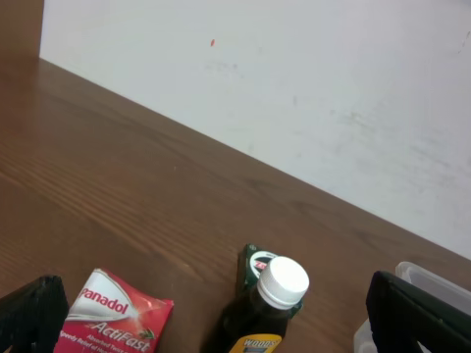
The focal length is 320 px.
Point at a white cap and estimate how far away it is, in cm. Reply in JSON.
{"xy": [284, 280], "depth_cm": 20.4}
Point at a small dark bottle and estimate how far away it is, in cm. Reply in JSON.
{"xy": [249, 329], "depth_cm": 21.7}
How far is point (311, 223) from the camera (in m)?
0.496
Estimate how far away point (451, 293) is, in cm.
29.1
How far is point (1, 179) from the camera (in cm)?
34.5
